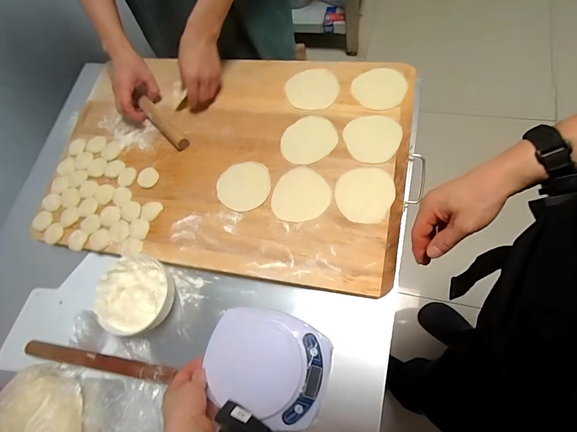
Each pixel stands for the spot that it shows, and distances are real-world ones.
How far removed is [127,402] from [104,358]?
3.17 inches

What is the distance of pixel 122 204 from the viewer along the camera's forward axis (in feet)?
2.117

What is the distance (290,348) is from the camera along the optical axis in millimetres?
516

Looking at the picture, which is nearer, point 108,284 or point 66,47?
point 108,284

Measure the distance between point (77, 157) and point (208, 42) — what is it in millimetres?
349

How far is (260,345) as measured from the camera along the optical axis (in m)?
0.519

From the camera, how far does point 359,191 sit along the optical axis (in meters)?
0.588

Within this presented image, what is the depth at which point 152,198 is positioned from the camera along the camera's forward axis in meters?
0.640

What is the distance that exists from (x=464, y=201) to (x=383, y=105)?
1.005 feet

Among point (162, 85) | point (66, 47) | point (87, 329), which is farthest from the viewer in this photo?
point (66, 47)

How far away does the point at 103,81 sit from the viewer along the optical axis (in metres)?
0.749

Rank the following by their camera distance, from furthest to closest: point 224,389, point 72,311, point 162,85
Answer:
1. point 162,85
2. point 72,311
3. point 224,389

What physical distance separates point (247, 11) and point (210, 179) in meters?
0.329

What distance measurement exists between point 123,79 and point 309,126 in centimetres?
35.6

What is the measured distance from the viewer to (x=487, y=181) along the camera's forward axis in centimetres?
38.3

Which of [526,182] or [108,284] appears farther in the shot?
[108,284]

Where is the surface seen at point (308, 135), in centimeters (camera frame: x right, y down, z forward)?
(3.7, -14.7, 63.5)

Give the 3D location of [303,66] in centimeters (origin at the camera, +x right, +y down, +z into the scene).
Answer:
(2.9, -29.5, 69.1)

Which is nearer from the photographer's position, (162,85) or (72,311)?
(72,311)

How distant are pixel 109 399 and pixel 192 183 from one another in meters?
0.374

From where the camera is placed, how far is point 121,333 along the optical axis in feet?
1.787

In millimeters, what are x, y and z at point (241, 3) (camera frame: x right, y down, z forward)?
(-86, -393, 649)

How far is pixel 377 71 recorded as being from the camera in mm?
650
